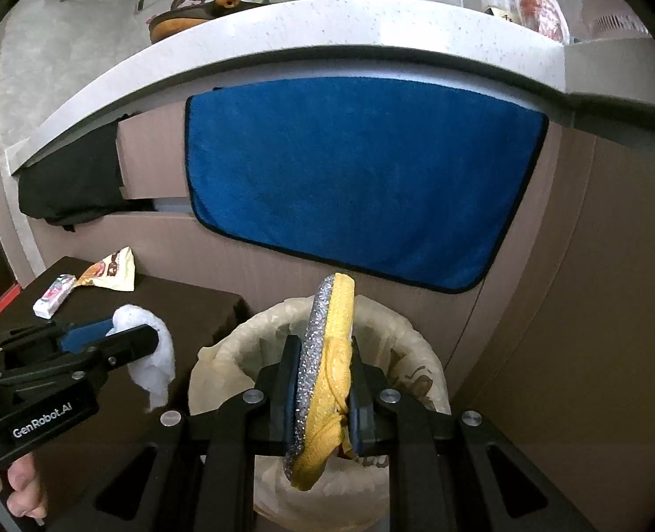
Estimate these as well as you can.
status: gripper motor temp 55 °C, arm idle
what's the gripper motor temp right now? 55 °C
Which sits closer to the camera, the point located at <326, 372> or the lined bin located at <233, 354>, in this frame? The point located at <326, 372>
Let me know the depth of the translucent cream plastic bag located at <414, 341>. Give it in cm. 27.1 centimetres
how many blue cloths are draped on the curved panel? There is one blue cloth on the panel.
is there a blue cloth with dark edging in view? Yes, there is.
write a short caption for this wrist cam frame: A gripper holds a yellow and silver-grey item above a bin with a plastic liner.
